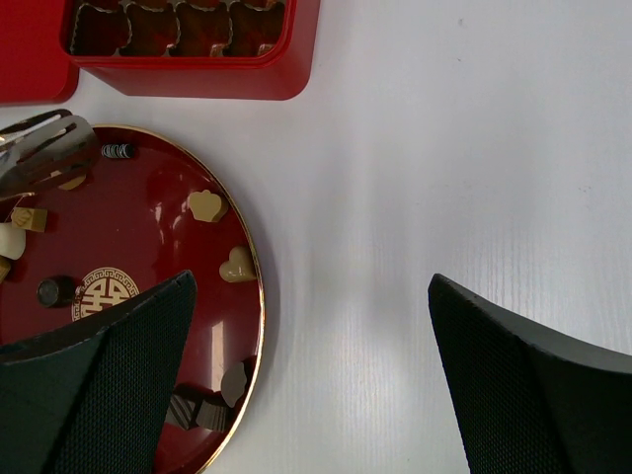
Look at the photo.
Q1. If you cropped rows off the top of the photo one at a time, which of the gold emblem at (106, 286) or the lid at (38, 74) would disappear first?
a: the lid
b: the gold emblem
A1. a

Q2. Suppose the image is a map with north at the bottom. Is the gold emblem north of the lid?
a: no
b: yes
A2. b

